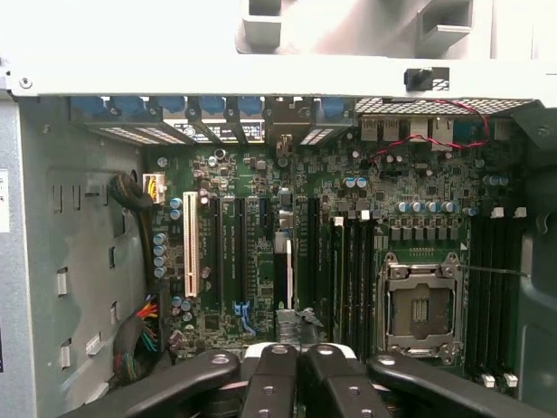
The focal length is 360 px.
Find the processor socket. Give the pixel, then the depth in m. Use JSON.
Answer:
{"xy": [420, 307], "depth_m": 0.311}

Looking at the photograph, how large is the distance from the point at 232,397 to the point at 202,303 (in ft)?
0.723

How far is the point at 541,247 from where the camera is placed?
296 millimetres

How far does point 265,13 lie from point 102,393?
29.8cm

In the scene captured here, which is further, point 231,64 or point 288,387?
point 231,64

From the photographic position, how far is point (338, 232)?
0.284 meters

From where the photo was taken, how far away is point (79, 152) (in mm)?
199

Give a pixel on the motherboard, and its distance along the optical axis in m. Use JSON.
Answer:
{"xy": [262, 171], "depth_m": 0.301}

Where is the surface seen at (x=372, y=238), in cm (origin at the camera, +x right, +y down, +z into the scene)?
(7.9, 2.5, 30.1)

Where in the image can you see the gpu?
(288,270)

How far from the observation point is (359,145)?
0.299 meters

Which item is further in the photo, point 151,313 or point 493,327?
point 493,327

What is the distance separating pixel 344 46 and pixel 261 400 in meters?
0.301

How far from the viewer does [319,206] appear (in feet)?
0.972

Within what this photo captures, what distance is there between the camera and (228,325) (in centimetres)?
30.7

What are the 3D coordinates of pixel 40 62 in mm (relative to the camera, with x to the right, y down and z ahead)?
(-96, -59, 143)

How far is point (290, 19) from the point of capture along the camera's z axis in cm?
30.6

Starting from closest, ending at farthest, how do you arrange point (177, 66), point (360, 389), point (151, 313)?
point (360, 389) < point (177, 66) < point (151, 313)

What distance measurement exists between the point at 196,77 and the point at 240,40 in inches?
7.11

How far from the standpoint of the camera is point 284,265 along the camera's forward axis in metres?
0.236
